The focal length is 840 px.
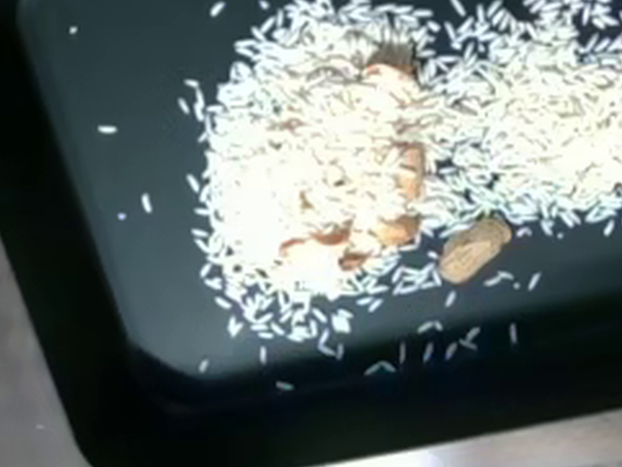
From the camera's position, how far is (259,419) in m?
0.31

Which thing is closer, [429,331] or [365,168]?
[365,168]

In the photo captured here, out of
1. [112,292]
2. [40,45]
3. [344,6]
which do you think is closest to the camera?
[344,6]

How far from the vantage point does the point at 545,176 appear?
0.887ft

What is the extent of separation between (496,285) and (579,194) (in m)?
0.04

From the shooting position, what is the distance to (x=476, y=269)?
28.0 cm

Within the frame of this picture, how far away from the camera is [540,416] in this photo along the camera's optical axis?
0.26m

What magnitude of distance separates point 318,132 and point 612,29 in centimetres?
9.7

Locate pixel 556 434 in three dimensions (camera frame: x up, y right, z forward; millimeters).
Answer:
(-71, 87, 299)

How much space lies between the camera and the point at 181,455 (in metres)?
0.30

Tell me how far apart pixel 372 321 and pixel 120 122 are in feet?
0.37

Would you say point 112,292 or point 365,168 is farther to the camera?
point 112,292

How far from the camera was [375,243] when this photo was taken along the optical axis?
0.921 ft

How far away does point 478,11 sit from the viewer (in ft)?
0.85

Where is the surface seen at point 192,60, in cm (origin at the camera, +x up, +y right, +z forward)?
(5.8, -4.0, 28.0)

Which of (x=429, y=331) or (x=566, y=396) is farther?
(x=429, y=331)

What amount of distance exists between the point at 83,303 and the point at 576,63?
0.610 ft

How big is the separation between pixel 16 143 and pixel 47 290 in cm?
5.0

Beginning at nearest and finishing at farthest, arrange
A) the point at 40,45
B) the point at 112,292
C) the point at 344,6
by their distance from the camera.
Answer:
the point at 344,6, the point at 40,45, the point at 112,292

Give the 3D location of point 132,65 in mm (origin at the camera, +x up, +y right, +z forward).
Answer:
(57, -61, 284)

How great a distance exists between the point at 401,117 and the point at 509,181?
4.1cm

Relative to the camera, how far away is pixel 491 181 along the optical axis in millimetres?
274

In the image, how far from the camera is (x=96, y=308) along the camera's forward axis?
0.30m
